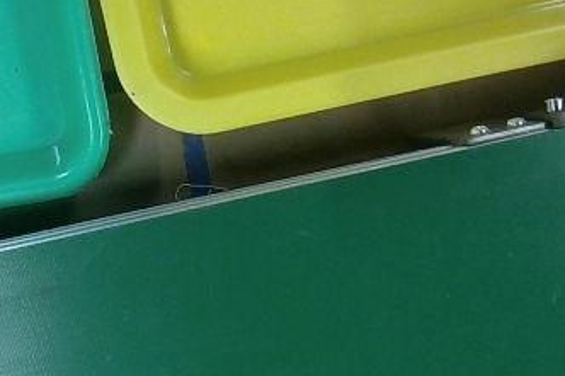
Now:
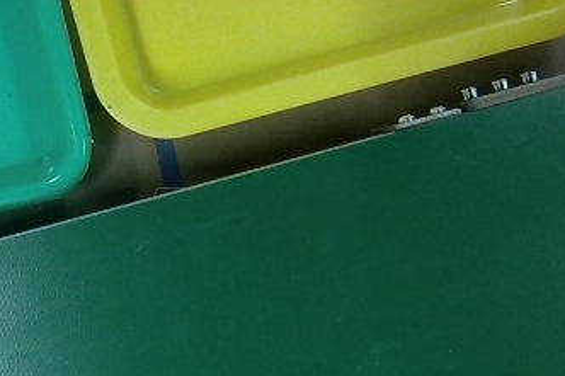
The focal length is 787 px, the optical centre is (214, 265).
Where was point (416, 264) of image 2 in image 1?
[477, 299]
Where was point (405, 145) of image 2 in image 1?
[480, 162]
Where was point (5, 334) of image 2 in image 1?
[4, 355]
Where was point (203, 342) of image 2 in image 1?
[229, 375]
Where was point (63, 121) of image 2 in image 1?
[78, 107]
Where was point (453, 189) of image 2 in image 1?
[527, 216]
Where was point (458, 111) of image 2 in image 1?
[542, 126]
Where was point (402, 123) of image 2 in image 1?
[475, 136]
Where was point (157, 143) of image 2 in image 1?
[184, 137]
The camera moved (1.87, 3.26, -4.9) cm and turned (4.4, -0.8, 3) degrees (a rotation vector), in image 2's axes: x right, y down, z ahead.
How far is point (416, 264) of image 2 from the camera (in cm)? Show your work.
Same point in image 1: (477, 299)
Lens distortion: small
Without the rotation = (477, 299) rotated by (-4.4, 0.8, -3) degrees = (494, 346)
Shift in y = 346 - 264 = 82 px
Pixels from centre = 346 - 265 = 81 px
Depth = (focal length * move down - pixels from centre * move ahead) / shift = (787 * 3.26 - 81 * (-4.9)) / 82 = (2565.62 - (-396.9)) / 82 = 2962.52 / 82 = 36.1 cm
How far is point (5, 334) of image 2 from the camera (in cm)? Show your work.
Same point in image 1: (4, 355)
Lens distortion: small
Without the rotation = (4, 355) rotated by (-4.4, 0.8, -3) degrees = (20, 427)
Shift in y = 427 - 334 = 93 px
Pixels from centre = 427 - 265 = 162 px
Depth = (focal length * move down - pixels from centre * move ahead) / shift = (787 * 3.26 - 162 * (-4.9)) / 93 = (2565.62 - (-793.8)) / 93 = 3359.42 / 93 = 36.1 cm
